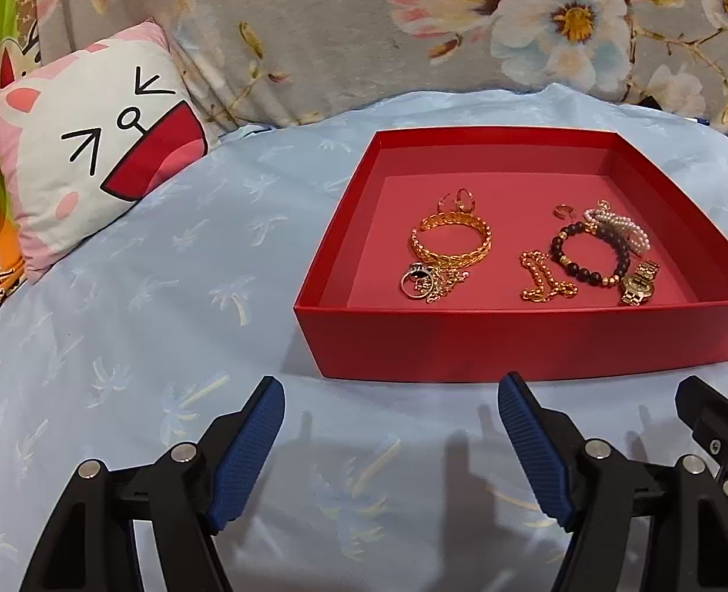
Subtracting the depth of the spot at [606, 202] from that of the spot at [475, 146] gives 72 mm.
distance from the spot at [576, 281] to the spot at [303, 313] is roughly 166 mm
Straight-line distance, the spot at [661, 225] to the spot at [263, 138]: 496 mm.
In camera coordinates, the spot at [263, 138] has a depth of 476 mm.
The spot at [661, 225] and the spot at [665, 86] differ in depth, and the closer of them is the spot at [661, 225].
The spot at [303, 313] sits 148 mm from the camera.
